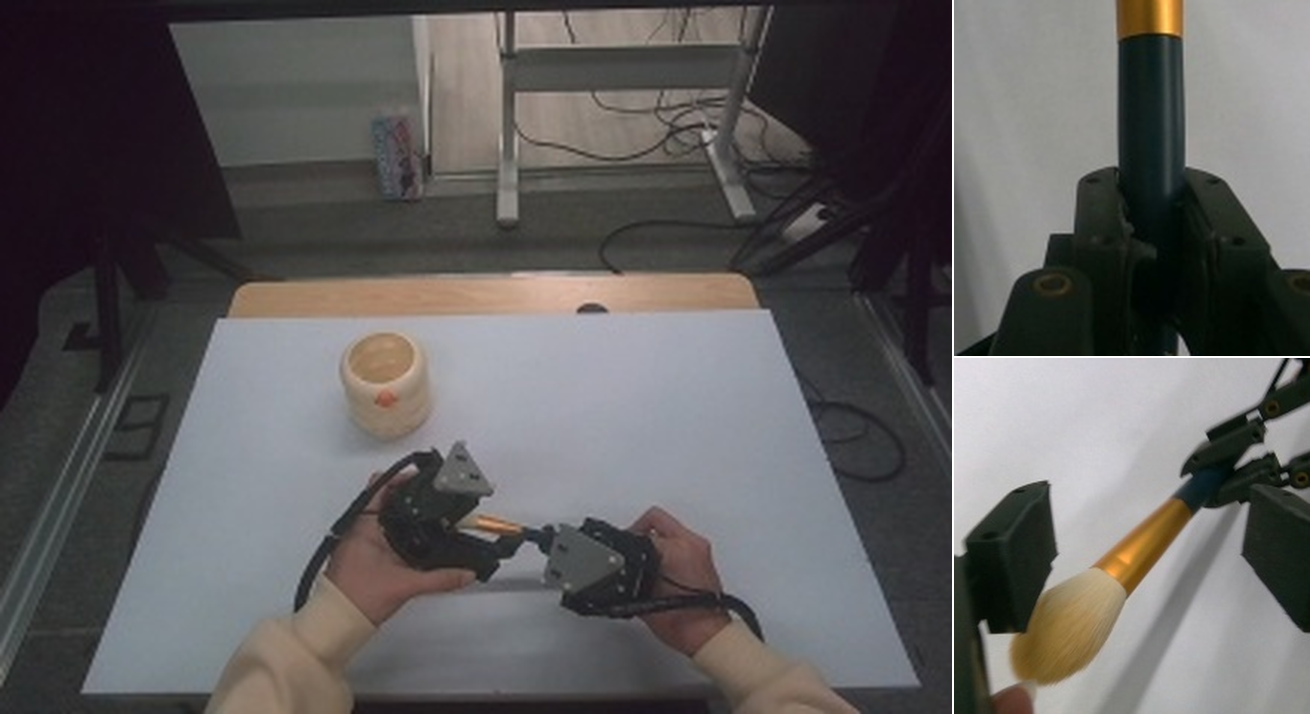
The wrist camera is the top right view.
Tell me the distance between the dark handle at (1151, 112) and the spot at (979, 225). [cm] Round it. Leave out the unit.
9

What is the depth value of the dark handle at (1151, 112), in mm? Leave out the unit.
80

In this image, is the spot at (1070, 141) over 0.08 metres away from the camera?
Yes.

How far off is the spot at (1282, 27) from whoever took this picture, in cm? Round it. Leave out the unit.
28

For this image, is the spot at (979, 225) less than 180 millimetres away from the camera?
Yes.

